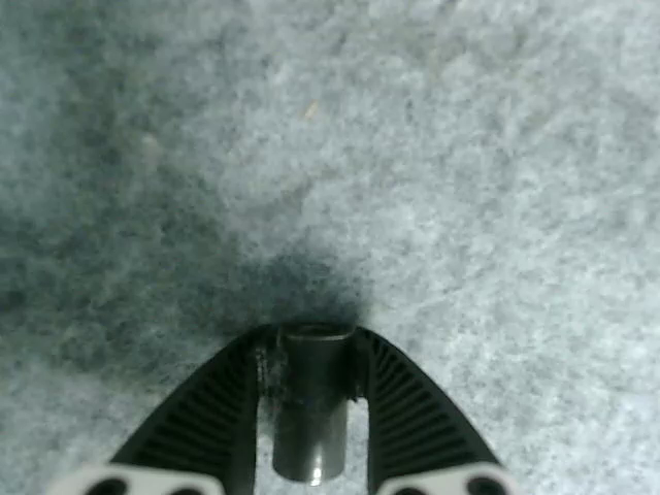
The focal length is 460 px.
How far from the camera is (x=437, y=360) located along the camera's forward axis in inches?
4.60

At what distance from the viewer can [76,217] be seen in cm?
10.5

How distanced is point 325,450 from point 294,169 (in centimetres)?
6.3

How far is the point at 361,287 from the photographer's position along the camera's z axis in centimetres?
11.2

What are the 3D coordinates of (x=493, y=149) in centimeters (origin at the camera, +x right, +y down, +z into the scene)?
(3.4, -2.2, 10.6)

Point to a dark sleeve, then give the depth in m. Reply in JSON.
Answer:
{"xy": [311, 423], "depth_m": 0.101}

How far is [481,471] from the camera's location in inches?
2.76

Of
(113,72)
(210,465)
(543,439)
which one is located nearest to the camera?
(210,465)

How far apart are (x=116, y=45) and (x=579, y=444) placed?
146mm

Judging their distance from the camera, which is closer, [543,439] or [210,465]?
[210,465]

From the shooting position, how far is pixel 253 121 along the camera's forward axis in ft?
0.335

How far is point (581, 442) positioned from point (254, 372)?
8.7cm

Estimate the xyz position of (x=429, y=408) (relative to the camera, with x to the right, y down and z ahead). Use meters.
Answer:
(0.017, 0.030, 0.087)

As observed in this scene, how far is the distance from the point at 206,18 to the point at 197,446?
8.5 cm

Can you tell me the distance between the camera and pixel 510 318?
0.372 ft

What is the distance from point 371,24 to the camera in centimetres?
10.1

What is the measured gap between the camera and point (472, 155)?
10.6cm

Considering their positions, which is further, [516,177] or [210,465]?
[516,177]
